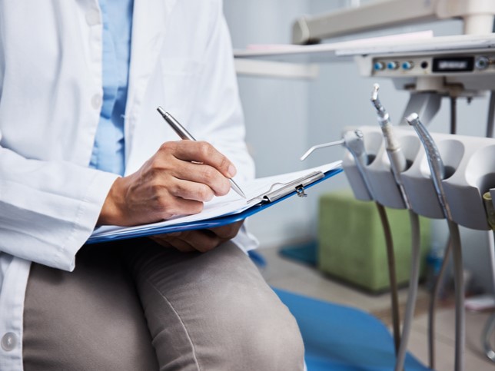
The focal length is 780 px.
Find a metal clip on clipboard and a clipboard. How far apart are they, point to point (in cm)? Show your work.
Metal clip on clipboard: at (289, 187), depth ≈ 79.6 cm
Clipboard: at (229, 216), depth ≈ 75.5 cm
Difference across the image ≈ 6.7 cm
Depth difference = 79.6 - 75.5 = 4.1 cm
Straight-line distance = sqrt(difference across the image^2 + depth difference^2) = sqrt(6.7^2 + 4.1^2) = 7.9 cm
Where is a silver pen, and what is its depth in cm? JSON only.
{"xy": [191, 137], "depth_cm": 86.6}
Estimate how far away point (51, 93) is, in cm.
96.1
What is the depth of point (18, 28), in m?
0.94
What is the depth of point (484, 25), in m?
1.19
